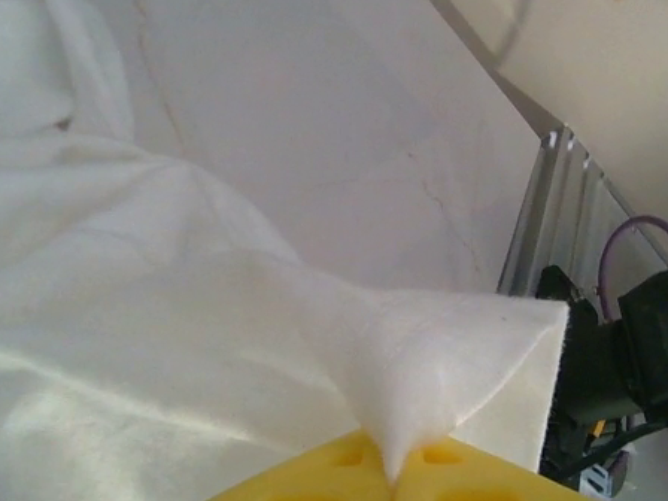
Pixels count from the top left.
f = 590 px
Point (200, 84) or point (465, 123): which one is nearer the camera?

point (200, 84)

Point (427, 131) and point (282, 181): which of them is farther from the lens?

point (427, 131)

What distance separates point (70, 261) from the camera in mm?

142

distance point (70, 261) and point (282, 181)
Report lengths in mm.

191

Can you see whether point (76, 87) or point (8, 243) is farther from the camera?

point (76, 87)

How far is point (465, 123) from point (200, 84) in mm?

240

